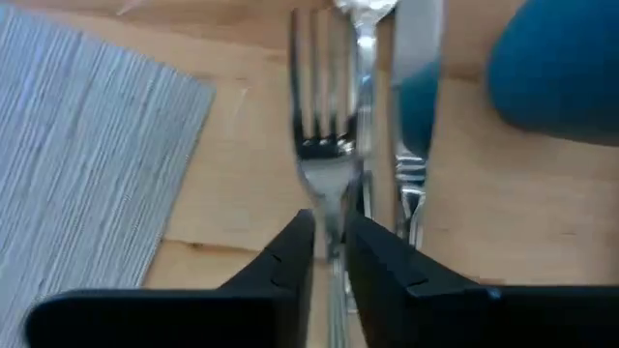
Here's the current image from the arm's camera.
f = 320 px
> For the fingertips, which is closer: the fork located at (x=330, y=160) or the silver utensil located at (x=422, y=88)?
the fork
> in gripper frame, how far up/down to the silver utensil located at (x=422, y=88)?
4.4 centimeters up
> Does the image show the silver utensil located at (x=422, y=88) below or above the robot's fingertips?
above
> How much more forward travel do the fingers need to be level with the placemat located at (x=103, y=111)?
4.2 centimeters
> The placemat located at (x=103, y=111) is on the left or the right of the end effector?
left
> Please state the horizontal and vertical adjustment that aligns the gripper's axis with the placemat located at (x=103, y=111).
10.0 centimeters left, 3.3 centimeters up
